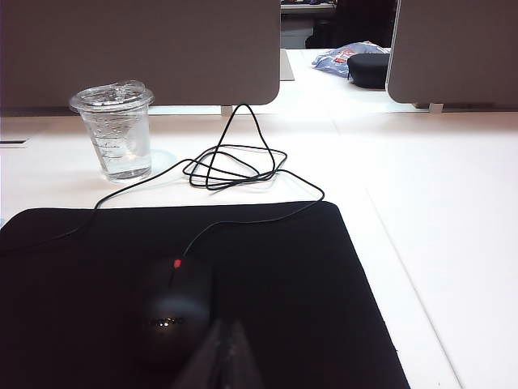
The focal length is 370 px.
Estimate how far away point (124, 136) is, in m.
0.45
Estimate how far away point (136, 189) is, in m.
0.47
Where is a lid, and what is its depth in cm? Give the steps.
Pixel: (112, 95)
Edge pixels: (69, 103), (150, 91)
Size in the image = sqrt((150 - 69)^2 + (103 - 91)^2) = 82 px
Physical size ≈ 9.4 cm
Distance = focal length * physical size / size in the image = 370 * 9.4 / 82 = 42.4 cm
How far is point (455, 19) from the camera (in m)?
0.62
